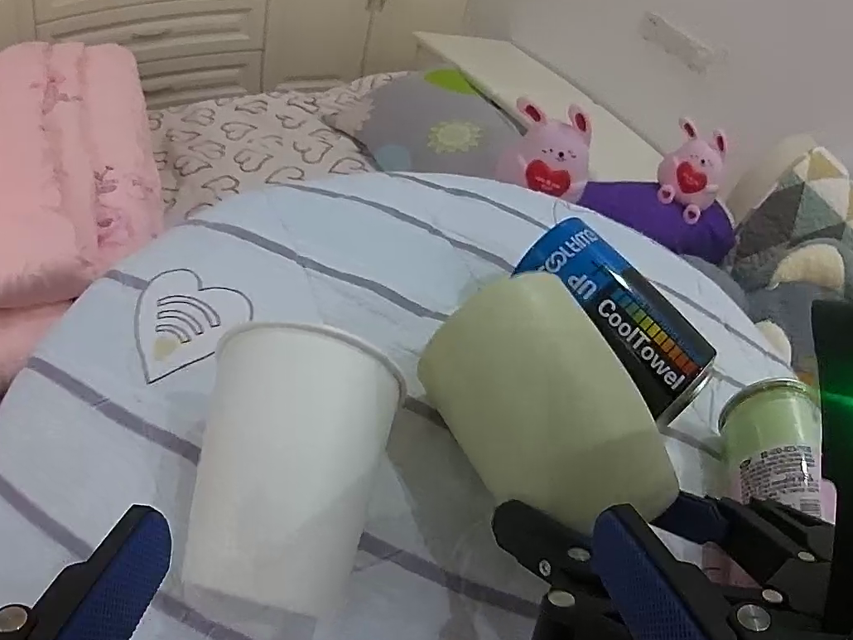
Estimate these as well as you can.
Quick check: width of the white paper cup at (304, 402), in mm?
57
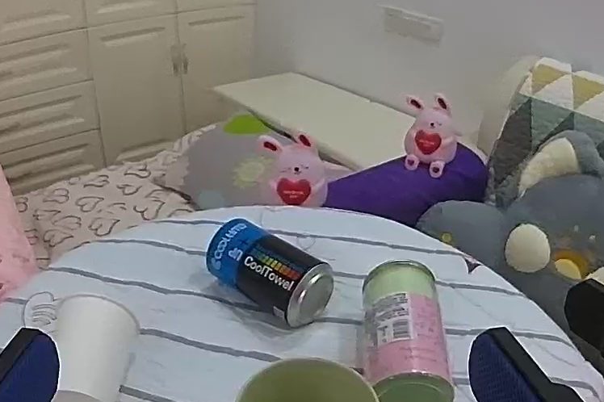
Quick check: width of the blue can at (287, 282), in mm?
62
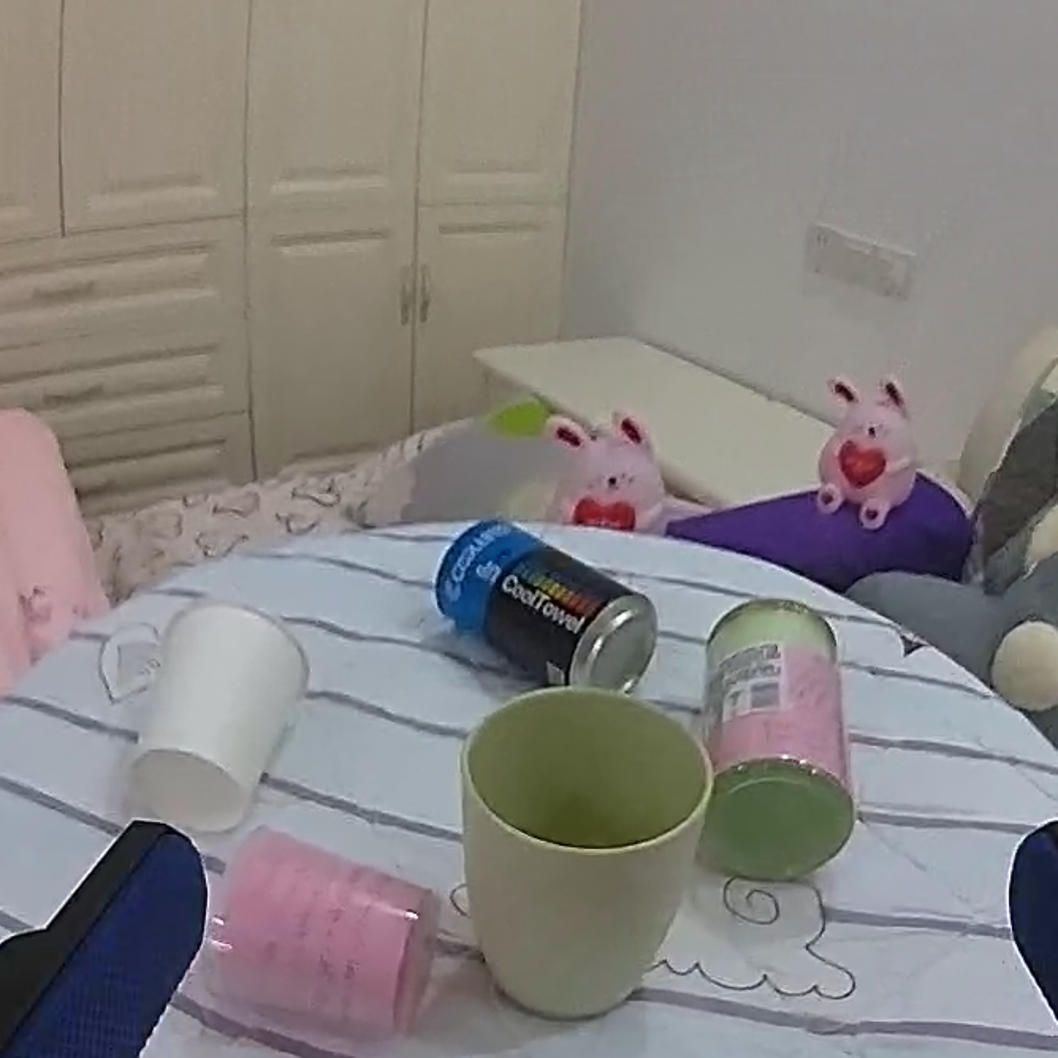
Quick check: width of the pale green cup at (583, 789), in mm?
70
